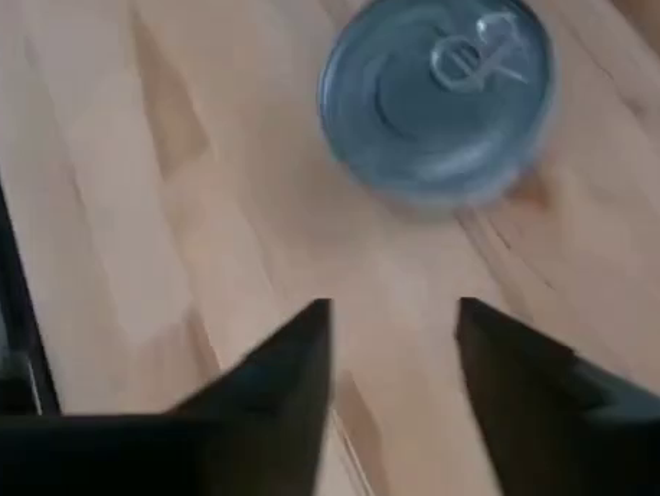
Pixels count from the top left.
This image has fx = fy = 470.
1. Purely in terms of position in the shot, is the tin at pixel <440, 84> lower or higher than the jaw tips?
higher
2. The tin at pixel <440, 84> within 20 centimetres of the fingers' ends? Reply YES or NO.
YES
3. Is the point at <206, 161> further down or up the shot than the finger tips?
up
